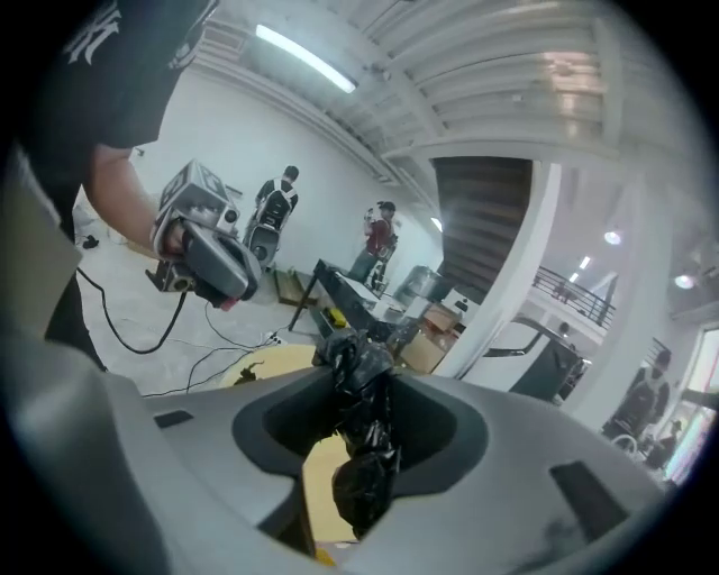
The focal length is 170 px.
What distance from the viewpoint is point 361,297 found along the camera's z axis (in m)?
1.14

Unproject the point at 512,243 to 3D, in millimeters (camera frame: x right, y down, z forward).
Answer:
(1979, -516, 1695)

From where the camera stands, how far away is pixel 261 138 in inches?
73.20

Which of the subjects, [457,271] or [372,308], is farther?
[457,271]

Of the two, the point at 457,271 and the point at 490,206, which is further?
the point at 457,271

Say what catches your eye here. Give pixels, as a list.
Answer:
- crumpled black bag [366,471]

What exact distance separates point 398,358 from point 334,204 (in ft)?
8.90

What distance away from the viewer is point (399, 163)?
2364 millimetres

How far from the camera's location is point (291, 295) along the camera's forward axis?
2328 mm

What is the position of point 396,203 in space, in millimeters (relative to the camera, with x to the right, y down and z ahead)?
(839, -1771, 3520)

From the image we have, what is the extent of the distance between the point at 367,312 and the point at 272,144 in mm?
2855

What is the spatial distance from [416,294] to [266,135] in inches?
129.76

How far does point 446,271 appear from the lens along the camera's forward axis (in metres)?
3.15

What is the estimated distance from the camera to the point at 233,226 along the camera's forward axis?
19.1 cm

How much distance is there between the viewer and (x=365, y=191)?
3079 mm

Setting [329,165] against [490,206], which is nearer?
[490,206]

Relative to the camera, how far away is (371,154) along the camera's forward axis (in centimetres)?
232.1

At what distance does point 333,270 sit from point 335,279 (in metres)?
0.10
